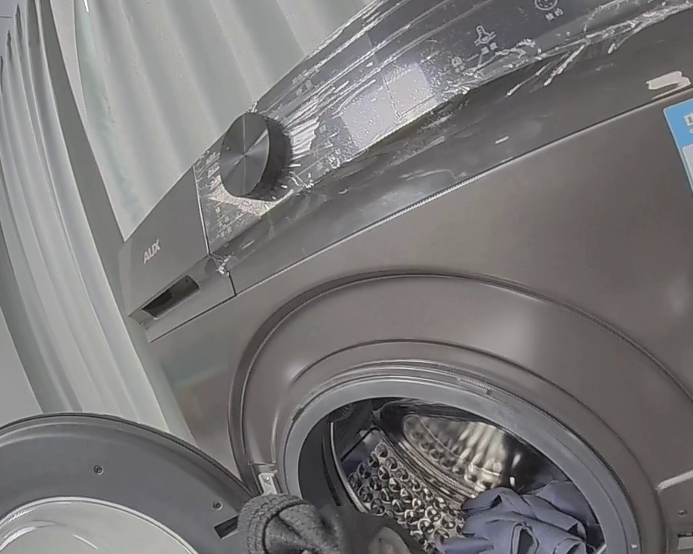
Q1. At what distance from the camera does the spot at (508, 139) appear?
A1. Somewhere near 18.0 cm.

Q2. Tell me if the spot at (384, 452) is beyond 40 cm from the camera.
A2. Yes

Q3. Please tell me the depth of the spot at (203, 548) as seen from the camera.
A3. That's 33.4 cm.

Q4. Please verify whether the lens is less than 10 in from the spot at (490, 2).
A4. Yes

